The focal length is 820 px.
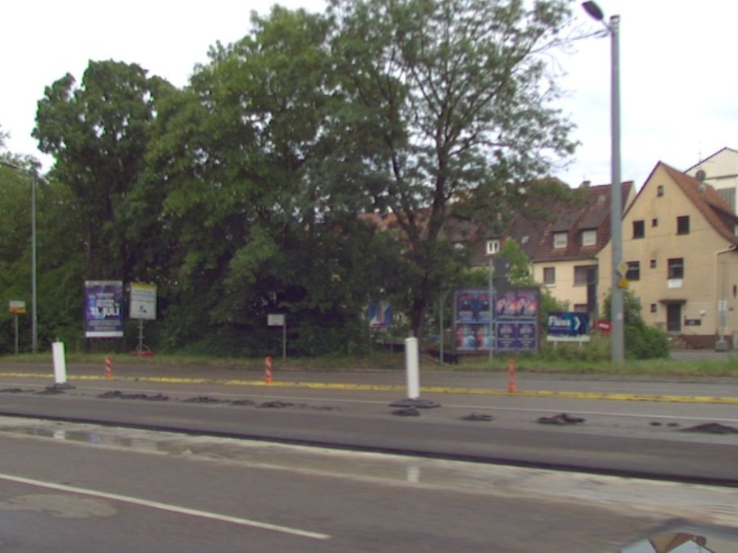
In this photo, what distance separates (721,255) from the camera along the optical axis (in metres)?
56.0

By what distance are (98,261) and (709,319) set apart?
39370 millimetres

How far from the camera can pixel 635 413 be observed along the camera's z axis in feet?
46.0

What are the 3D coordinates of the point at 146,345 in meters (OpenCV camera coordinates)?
(-11.52, 3.43, 41.43)

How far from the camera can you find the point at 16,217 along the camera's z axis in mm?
57275

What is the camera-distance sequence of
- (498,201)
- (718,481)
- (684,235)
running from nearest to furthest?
(718,481) → (498,201) → (684,235)

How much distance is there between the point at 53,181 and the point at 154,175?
6.26 metres

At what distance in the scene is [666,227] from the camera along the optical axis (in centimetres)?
5822

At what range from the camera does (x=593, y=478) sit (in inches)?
339

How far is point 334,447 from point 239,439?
1788 mm

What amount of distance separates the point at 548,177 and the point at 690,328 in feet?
95.2

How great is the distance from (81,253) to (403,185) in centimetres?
2464

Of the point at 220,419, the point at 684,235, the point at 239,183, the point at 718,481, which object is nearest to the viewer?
the point at 718,481

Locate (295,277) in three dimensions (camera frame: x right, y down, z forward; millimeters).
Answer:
(-3107, 65, 34053)

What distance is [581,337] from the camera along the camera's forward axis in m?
35.4

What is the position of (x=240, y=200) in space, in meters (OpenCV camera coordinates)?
(-5.20, -2.93, 32.67)

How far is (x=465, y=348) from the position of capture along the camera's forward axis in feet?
111

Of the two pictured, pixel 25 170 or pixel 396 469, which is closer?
pixel 396 469

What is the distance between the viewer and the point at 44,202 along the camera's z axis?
45539 millimetres

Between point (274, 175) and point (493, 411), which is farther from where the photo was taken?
point (274, 175)

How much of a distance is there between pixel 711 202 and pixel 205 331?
4215 cm

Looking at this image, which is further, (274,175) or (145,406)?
(274,175)

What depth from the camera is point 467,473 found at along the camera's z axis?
354 inches
